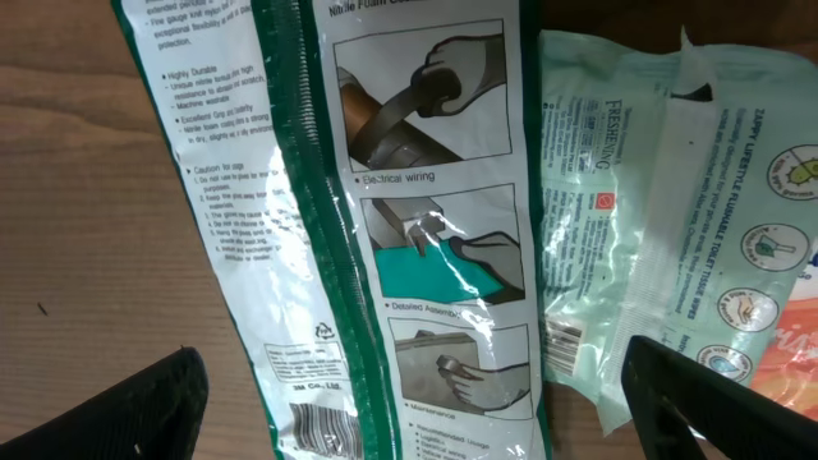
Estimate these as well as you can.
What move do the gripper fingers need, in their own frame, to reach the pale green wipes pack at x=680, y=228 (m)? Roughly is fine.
0.08 to the right, 0.02 up, 0.03 forward
